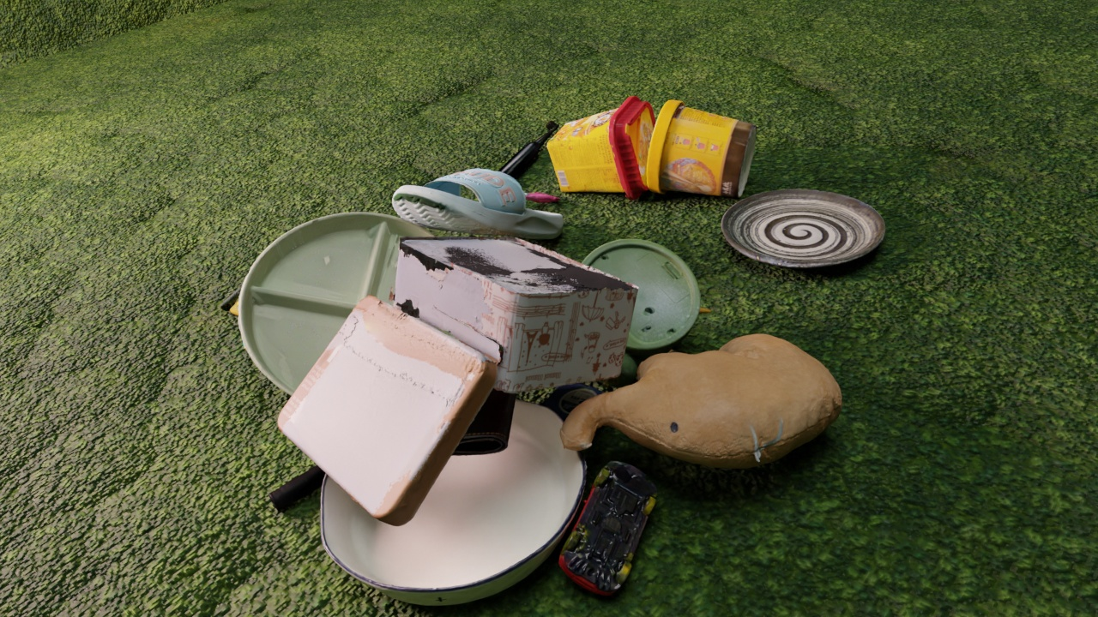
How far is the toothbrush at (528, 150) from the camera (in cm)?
117.5
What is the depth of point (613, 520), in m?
0.562
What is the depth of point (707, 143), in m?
0.943
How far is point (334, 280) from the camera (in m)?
0.765
